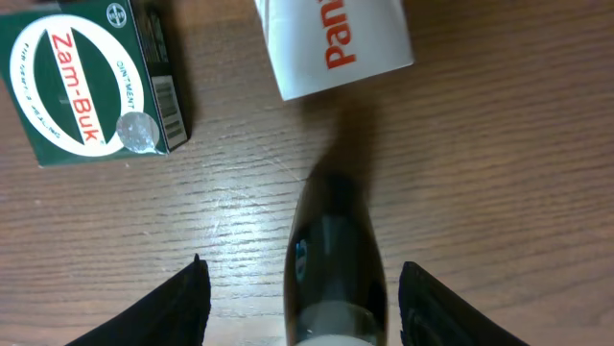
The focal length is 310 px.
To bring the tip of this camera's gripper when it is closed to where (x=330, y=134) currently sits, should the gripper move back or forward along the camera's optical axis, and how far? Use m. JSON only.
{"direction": "forward", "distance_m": 0.055}

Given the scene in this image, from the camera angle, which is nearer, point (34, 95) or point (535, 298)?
point (34, 95)

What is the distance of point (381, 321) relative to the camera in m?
0.087

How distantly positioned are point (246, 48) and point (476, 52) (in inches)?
3.96

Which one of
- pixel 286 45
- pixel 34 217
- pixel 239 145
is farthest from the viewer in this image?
pixel 34 217

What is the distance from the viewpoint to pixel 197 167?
16.0cm

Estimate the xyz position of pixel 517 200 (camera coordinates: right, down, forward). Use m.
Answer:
(0.106, 0.014, 0.153)

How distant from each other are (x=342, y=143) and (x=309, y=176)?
0.076 feet

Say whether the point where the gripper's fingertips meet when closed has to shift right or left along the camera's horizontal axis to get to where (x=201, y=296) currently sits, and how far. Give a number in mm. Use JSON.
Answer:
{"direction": "left", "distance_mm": 29}

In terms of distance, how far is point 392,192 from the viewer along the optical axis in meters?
0.156

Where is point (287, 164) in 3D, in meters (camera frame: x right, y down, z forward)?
(-0.008, -0.003, 0.156)

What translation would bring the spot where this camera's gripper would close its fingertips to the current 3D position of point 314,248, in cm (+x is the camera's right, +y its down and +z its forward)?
(0.3, -1.0, 0.5)

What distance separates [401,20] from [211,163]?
10.8 centimetres

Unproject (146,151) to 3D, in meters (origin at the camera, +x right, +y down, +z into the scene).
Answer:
(-0.068, -0.009, 0.133)

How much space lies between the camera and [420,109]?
0.467ft

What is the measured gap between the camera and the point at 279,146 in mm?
154

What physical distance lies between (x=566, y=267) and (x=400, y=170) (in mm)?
105

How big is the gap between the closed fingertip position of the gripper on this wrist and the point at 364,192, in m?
0.073

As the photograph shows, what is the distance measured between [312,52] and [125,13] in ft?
0.238

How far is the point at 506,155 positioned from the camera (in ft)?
0.479

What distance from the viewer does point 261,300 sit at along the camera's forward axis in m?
0.185

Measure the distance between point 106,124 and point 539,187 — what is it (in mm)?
200

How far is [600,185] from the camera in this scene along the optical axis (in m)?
0.147

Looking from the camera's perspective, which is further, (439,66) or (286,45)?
(439,66)

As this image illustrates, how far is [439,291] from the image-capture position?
0.073m

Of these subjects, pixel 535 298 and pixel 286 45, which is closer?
pixel 286 45

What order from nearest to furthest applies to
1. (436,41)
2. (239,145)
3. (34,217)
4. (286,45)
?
1. (286,45)
2. (436,41)
3. (239,145)
4. (34,217)
